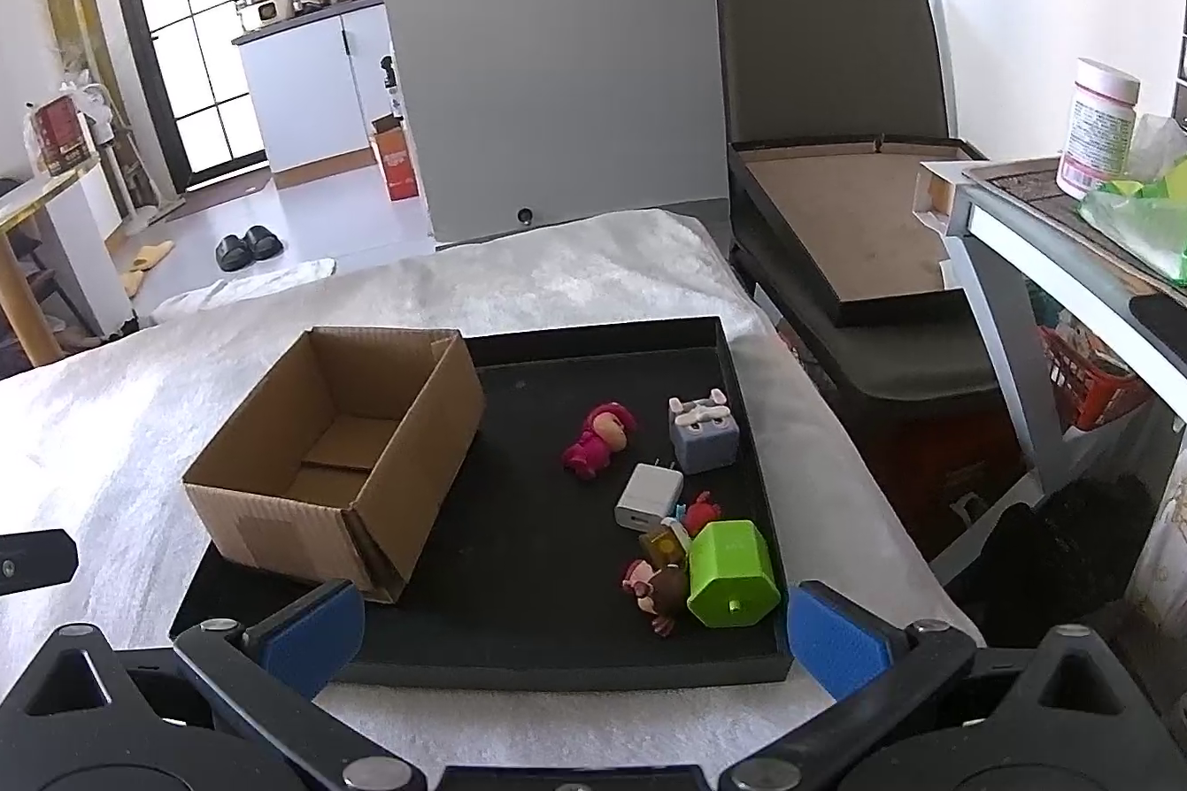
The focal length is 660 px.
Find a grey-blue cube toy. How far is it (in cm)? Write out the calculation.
Location: (701, 434)
Endpoints: (697, 400), (713, 470)
Span in pixels = √((713 − 697)² + (470 − 400)²) = 72 px
Real span ≈ 5.2 cm
Distance from the camera = focal length × real span ÷ span in pixels = 660 × 5.2 ÷ 72 = 47.7 cm
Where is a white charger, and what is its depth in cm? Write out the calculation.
Location: (648, 499)
Endpoints: (623, 489), (677, 509)
Span in pixels = √((677 − 623)² + (509 − 489)²) = 58 px
Real span ≈ 4.0 cm
Distance from the camera = focal length × real span ÷ span in pixels = 660 × 4.0 ÷ 58 = 45.5 cm
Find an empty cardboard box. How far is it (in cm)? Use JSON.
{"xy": [340, 464], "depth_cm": 51.1}
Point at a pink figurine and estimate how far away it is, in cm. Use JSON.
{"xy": [602, 438], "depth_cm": 48.0}
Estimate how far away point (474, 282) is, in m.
0.74
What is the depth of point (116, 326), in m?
1.65
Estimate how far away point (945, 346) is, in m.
0.58
